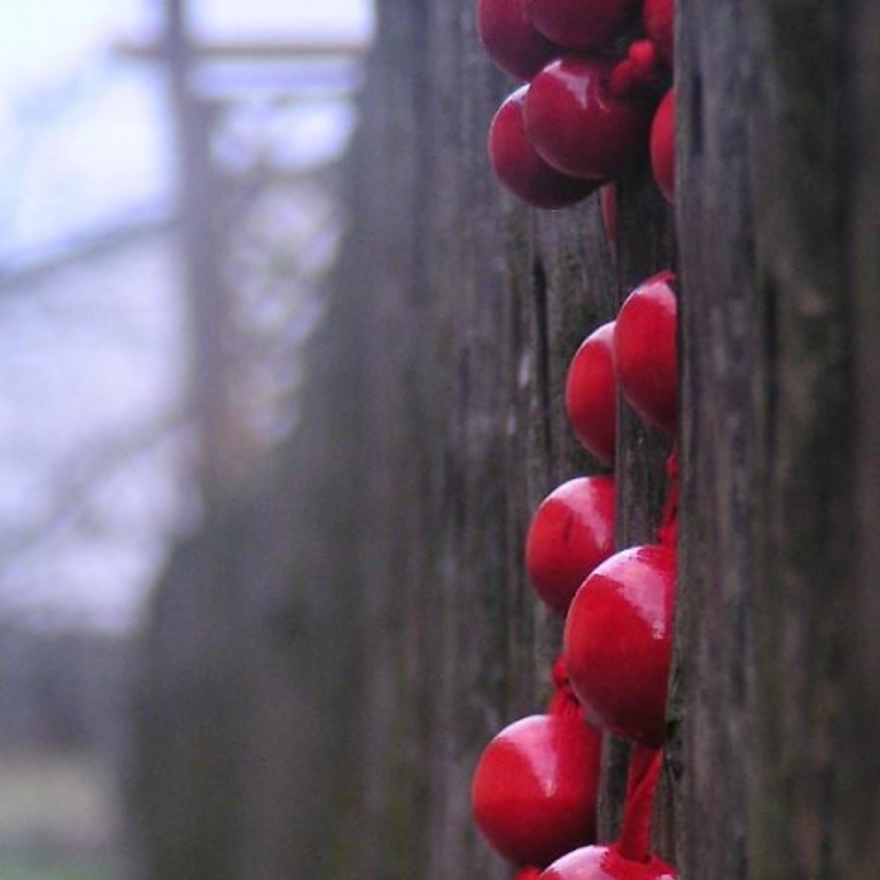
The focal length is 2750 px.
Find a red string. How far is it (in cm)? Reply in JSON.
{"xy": [639, 802], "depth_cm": 28.5}
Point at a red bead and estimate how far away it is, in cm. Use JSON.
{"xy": [624, 641], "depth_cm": 28.3}
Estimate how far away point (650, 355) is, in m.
0.284
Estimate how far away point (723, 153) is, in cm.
25.3
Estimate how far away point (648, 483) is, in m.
0.302
